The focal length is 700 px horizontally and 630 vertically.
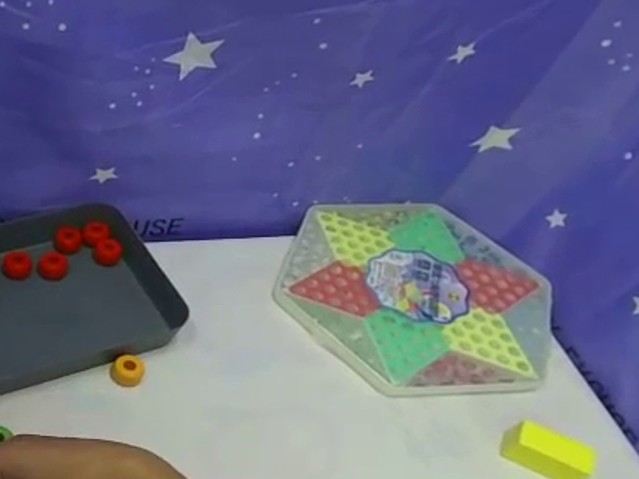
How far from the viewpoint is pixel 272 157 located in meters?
0.737

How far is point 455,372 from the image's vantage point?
28.60 inches

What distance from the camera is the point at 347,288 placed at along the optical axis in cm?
76.0

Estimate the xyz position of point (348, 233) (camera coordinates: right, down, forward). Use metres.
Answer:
(0.028, -0.007, 0.817)

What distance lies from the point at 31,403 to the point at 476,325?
1.451 feet

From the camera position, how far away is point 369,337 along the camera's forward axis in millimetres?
729

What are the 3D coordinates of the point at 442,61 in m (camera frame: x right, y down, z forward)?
(0.094, -0.165, 0.695)

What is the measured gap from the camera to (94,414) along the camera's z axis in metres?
0.570

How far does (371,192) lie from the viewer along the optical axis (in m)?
0.831

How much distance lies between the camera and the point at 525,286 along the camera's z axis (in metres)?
0.846

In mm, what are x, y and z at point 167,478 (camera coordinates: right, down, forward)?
(-89, 168, 433)

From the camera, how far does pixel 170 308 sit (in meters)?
0.642

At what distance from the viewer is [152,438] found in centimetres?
57.0
